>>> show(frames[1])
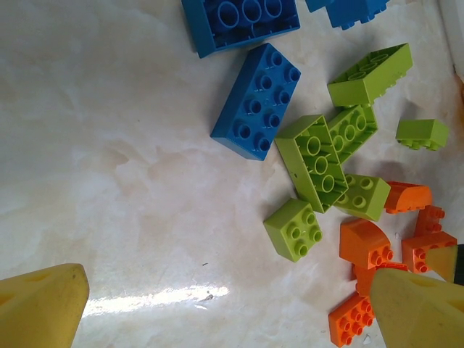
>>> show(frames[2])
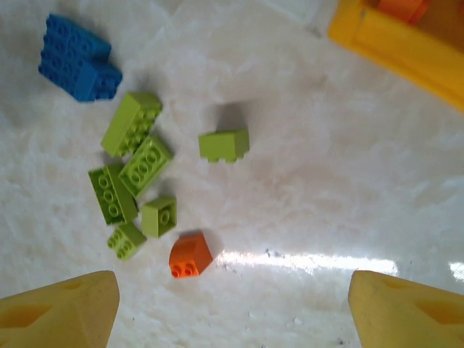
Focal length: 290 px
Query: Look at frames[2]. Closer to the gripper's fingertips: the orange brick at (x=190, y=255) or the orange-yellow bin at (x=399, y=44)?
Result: orange-yellow bin
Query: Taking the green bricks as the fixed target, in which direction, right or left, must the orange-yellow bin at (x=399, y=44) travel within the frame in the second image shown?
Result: left
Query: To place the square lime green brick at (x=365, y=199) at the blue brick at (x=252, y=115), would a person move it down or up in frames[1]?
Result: up
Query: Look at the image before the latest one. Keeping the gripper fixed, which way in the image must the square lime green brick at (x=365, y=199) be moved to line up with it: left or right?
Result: left
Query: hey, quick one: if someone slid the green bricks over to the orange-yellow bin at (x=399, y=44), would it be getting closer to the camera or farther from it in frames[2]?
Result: closer
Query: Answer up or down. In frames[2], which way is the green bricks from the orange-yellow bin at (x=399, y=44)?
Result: down
